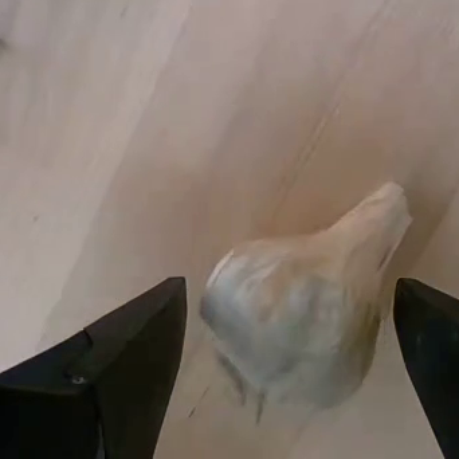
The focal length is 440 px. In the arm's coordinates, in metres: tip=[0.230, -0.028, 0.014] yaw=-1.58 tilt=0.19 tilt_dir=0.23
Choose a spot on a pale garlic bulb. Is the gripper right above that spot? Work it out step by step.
Pale garlic bulb: pixel (301, 305)
Where the gripper would land: (277, 297)
Error right in the picture ≈ 0.005 m
Error up in the picture ≈ 0.001 m
Picture right, in the arm's axes = (cos(yaw), sin(yaw)) = (cos(-1.58), sin(-1.58)) = (-0.009, -1.000)
Picture up, in the arm's axes = (-sin(yaw), cos(yaw)) = (1.000, -0.009)
Move = error right × picture right + error up × picture up = 0.005 × (-0.009, -1.000) + 0.001 × (1.000, -0.009) = (0.001, -0.005) m
Target = tip + move = (0.230, -0.028) + (0.001, -0.005) = (0.231, -0.033) m
Distance to move = √(0.001² + (-0.005)²) = 0.005 m
Lined up (within 0.02 m)? 0.005 < 0.02, so yes
